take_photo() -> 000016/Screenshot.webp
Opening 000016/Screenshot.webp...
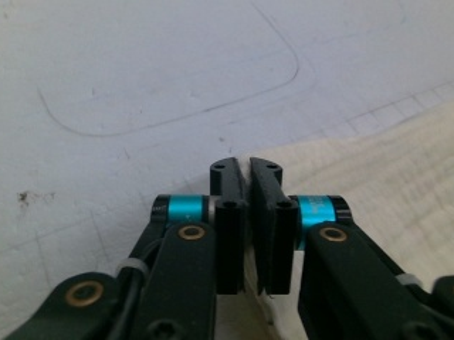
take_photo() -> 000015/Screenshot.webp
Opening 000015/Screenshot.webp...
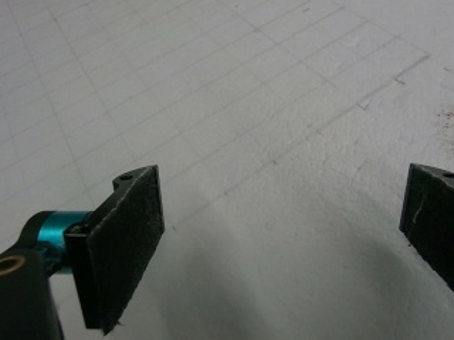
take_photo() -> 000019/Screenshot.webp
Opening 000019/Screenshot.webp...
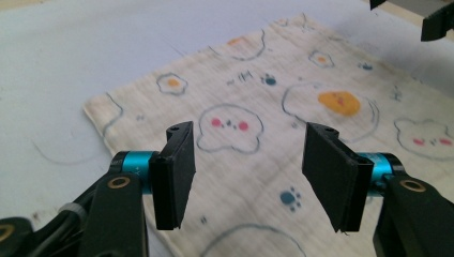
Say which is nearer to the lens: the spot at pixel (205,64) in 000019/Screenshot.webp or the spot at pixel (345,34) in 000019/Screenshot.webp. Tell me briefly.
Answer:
The spot at pixel (205,64) in 000019/Screenshot.webp.
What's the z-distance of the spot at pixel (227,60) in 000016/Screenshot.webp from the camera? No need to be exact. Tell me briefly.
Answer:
Close to 18 centimetres.
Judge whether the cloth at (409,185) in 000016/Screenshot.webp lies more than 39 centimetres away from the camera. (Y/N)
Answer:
N
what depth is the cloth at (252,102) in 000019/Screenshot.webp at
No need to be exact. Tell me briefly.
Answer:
Close to 21 centimetres.
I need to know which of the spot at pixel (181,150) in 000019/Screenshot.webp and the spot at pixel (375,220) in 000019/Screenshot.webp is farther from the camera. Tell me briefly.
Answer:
The spot at pixel (375,220) in 000019/Screenshot.webp lies farther out.
